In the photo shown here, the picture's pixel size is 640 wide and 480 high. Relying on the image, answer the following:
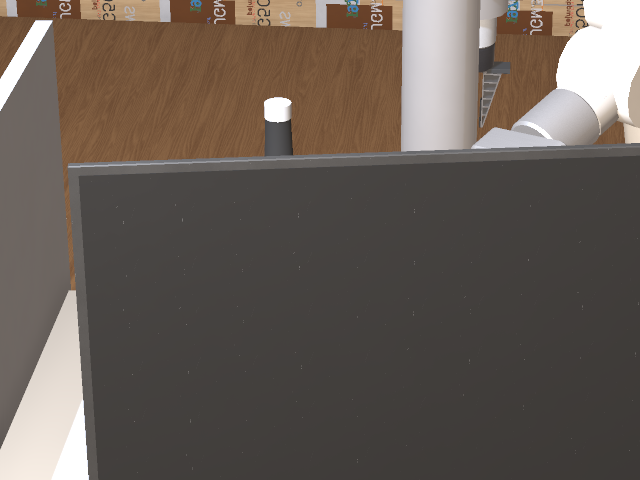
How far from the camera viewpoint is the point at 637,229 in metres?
1.962

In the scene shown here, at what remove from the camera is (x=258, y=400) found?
6.610ft

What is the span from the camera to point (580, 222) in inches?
76.97

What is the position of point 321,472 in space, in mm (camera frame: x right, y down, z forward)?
(1, 216, 2053)

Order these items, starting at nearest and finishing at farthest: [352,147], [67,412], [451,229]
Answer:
1. [451,229]
2. [67,412]
3. [352,147]

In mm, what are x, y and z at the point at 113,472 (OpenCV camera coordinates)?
(-191, 215, 2039)

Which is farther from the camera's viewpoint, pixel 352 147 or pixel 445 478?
pixel 352 147

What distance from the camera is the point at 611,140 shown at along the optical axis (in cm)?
459.8

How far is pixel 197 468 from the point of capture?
6.702 feet

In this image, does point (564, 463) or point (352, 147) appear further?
point (352, 147)

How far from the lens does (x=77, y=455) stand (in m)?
2.349

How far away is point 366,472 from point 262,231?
270 mm

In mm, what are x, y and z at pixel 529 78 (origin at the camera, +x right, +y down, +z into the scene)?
(466, -359, 4908)

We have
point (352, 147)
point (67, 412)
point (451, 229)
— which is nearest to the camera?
point (451, 229)

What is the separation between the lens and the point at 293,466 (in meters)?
2.048

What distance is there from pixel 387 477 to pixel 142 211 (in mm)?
356

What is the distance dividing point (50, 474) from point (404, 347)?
501 mm

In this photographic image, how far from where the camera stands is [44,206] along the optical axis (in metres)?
2.538

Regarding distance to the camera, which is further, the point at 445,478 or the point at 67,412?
the point at 67,412

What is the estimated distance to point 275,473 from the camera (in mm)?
2051

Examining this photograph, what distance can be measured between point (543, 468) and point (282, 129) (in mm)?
557

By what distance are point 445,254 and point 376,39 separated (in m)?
3.208

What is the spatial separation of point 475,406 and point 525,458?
0.076 metres
